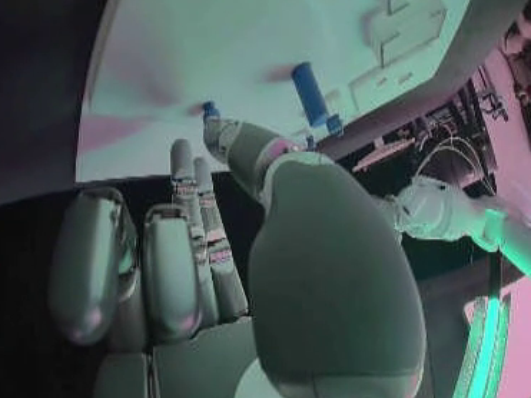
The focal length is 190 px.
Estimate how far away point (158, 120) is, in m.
0.130
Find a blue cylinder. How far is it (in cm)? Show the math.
Position in the image: (314, 105)
Opposite edges: (298, 64), (322, 124)
Size in the image = √((322 - 298)² + (124 - 64)²) = 65 px
True size ≈ 4.1 cm
Distance from the camera = focal length × true size / size in the image = 190 × 4.1 / 65 = 12.0 cm
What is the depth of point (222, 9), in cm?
7.5
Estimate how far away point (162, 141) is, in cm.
15.7
